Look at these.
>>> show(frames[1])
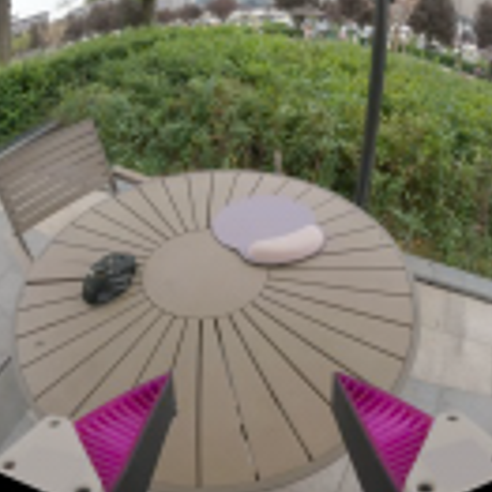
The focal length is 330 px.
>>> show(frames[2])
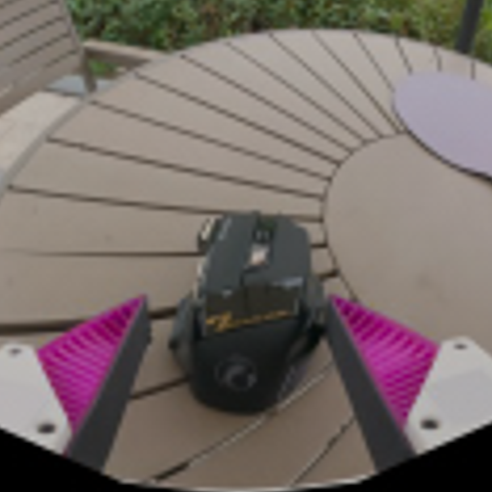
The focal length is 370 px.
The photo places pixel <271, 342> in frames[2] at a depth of 0.17 meters.
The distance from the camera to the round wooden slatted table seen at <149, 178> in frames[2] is 0.30 meters.
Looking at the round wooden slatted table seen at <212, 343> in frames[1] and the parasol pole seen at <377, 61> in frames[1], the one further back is the parasol pole.
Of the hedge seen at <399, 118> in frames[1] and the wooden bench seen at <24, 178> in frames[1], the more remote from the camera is the hedge.
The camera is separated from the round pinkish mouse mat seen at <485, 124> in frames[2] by 0.36 meters.
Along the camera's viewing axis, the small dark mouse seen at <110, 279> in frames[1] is 0.56 meters out.
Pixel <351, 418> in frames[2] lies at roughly 0.19 meters from the camera.
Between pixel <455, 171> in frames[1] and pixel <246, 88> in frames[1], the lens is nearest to pixel <455, 171> in frames[1].
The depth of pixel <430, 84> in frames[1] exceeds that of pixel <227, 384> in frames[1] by 1.16 meters.
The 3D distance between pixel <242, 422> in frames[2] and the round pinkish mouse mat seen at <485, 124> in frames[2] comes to 0.41 meters.
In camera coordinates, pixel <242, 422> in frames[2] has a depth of 0.19 meters.
